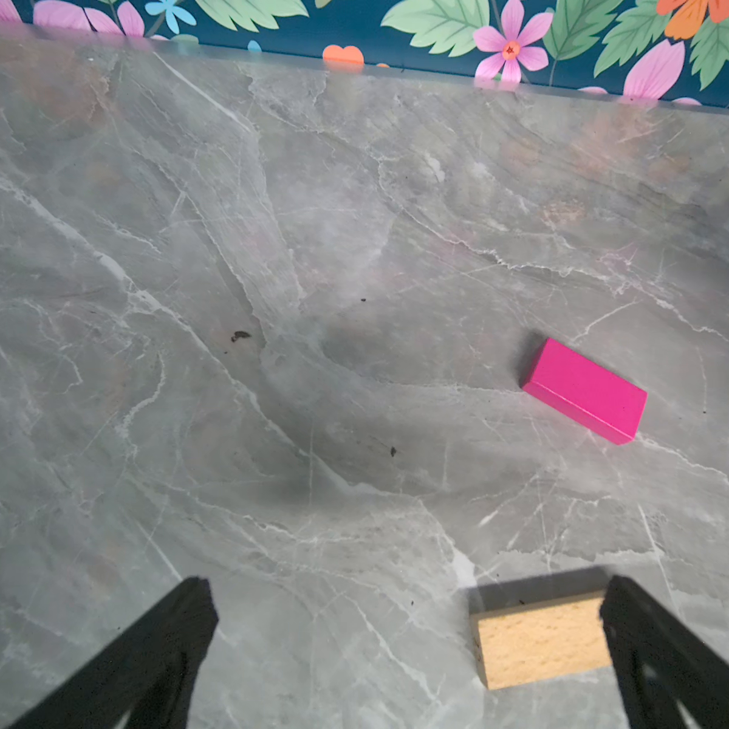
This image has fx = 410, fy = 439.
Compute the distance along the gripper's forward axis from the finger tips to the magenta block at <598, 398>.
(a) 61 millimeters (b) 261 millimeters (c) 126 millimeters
(c) 126 millimeters
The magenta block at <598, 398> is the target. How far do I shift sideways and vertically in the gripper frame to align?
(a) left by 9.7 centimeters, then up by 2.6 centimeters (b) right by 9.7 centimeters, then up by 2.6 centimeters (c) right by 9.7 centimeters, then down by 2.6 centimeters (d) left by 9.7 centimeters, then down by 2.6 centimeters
(c) right by 9.7 centimeters, then down by 2.6 centimeters
